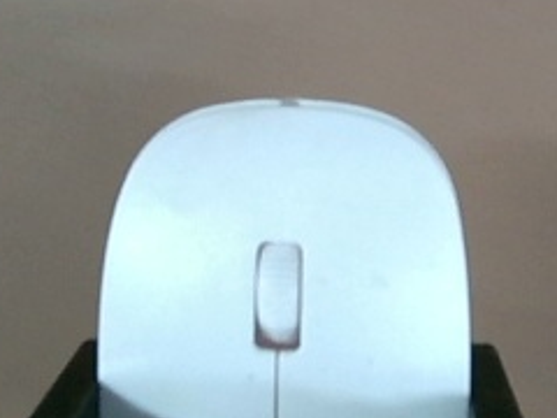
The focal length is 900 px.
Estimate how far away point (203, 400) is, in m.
0.130
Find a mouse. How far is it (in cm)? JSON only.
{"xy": [286, 289], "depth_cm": 12.9}
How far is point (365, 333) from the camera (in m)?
0.129
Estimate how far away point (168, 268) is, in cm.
13.1
